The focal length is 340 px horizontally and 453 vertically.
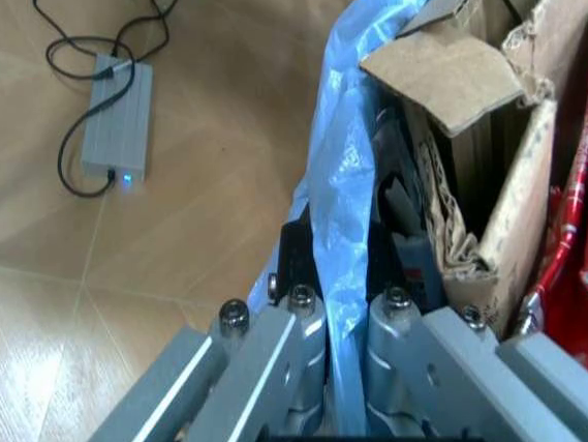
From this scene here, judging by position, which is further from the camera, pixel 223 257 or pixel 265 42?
pixel 265 42

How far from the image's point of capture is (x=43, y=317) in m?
0.665

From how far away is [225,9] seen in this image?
1.109 meters

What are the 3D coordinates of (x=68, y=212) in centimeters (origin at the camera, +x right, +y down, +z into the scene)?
(-49.5, -1.4, 73.8)

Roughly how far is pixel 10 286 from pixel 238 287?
0.450m

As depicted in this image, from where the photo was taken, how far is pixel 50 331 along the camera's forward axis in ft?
2.169

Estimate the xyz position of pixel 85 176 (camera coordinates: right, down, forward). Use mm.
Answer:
(-480, -77, 772)

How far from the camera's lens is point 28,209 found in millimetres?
710

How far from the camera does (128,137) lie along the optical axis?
2.620ft

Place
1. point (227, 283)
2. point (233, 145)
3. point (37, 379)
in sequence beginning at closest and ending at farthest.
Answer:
point (37, 379), point (227, 283), point (233, 145)

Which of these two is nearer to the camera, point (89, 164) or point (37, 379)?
point (37, 379)

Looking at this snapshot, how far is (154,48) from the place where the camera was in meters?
0.951

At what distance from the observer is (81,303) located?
2.281ft

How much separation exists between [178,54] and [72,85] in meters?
0.282

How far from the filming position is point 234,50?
1.069 meters

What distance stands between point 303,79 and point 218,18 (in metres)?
0.313

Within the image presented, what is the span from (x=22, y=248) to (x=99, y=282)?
5.97 inches
